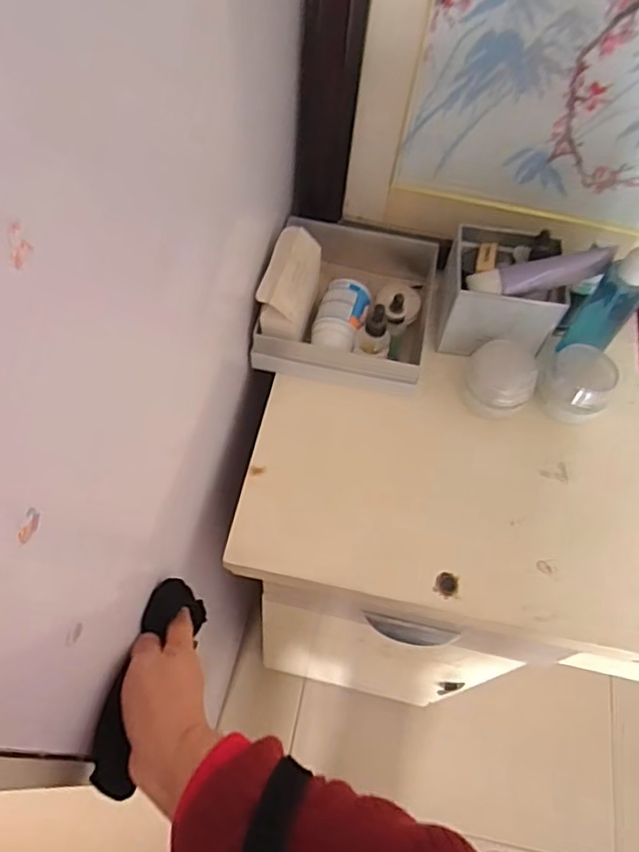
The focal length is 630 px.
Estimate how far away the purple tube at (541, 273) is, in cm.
57.0
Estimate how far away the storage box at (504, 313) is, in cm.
62.8
